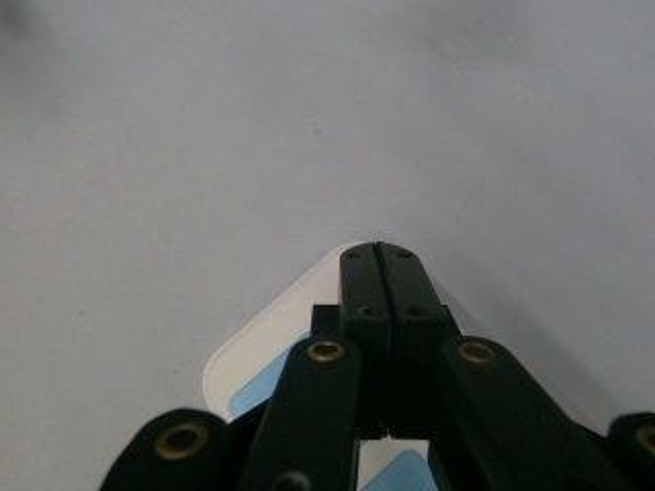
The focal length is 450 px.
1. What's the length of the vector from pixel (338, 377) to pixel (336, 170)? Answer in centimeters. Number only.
13.1
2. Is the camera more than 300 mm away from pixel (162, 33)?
No
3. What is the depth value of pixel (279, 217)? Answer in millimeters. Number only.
183
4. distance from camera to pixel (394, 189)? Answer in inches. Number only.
6.9
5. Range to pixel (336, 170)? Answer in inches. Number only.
7.3
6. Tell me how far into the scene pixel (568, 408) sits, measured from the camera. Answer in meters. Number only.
0.137
